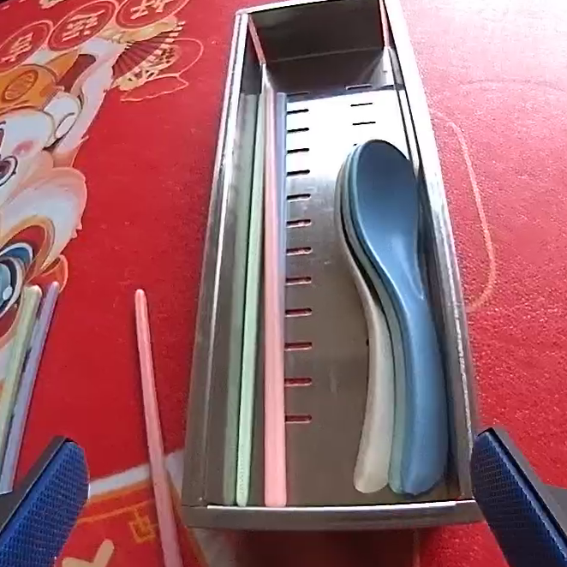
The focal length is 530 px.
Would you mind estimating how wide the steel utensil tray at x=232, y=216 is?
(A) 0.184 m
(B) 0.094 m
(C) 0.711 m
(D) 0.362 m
B
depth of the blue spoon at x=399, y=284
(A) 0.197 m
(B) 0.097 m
A
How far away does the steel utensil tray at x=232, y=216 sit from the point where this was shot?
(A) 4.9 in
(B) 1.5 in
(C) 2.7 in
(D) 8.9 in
D
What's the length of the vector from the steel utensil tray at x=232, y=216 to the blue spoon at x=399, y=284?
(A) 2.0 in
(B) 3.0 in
B
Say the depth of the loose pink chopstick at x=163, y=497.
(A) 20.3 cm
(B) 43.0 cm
A
